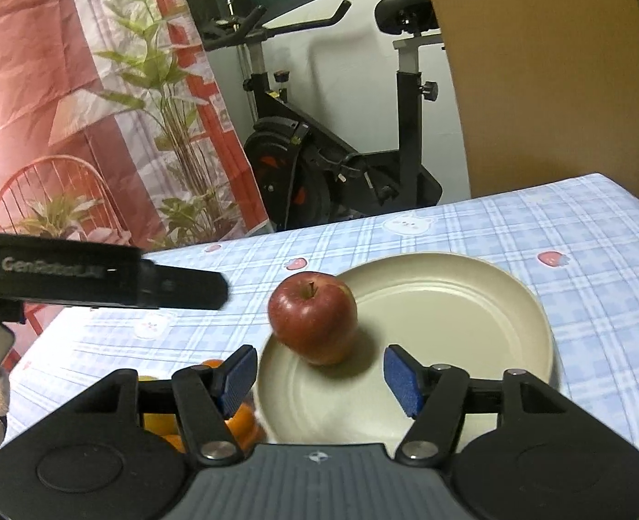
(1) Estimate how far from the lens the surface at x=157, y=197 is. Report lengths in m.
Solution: It's 1.000 m away.
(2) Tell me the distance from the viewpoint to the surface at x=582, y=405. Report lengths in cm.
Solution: 14.7 cm, roughly.
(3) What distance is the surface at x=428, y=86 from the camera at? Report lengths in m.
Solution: I'd estimate 0.757 m.
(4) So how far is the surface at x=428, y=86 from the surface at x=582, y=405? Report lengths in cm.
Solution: About 81.2 cm apart.
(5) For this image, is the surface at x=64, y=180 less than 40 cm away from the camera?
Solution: nope
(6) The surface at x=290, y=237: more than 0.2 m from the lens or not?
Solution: yep
